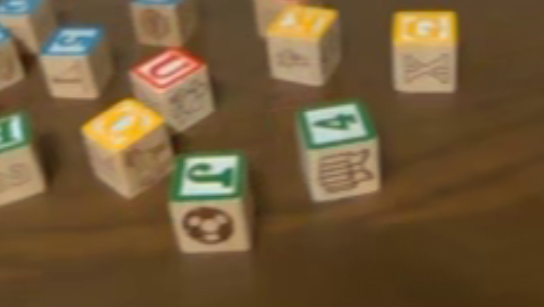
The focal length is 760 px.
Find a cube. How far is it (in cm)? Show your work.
Location: (338, 129)
Edge pixels: (332, 105), (345, 195)
Apparent size = sqrt((345 - 332)**2 + (195 - 105)**2) = 91 px
Real size ~ 4.0 cm
Depth = focal length * real size / apparent size = 760 * 4.0 / 91 = 33.4 cm
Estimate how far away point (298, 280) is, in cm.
30.1
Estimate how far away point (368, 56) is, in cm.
42.0
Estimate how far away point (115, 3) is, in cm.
52.7
